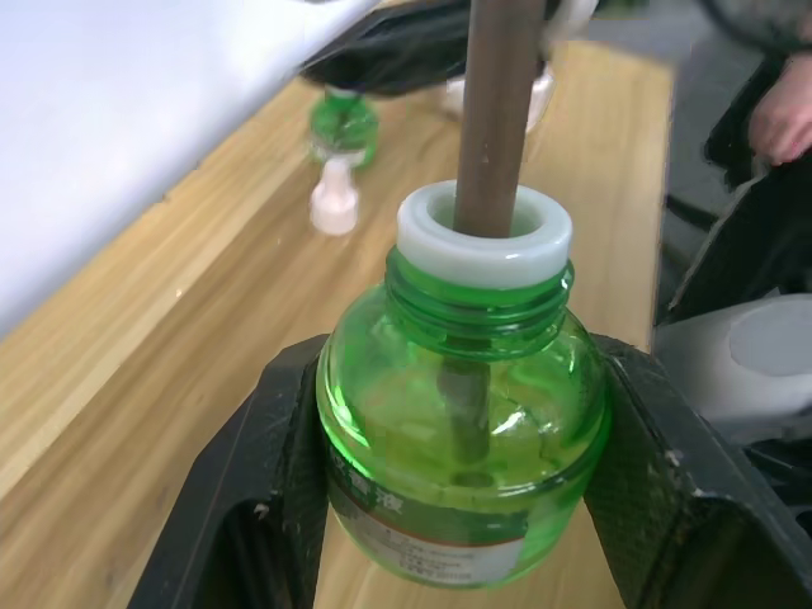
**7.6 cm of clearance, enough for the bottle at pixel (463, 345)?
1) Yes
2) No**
1

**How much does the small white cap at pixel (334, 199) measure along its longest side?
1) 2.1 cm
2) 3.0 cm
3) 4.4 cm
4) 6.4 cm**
3

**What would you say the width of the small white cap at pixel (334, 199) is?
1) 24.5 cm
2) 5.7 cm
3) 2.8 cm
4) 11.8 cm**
3

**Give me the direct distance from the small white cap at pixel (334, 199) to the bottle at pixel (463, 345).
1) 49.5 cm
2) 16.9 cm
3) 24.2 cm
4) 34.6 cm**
3

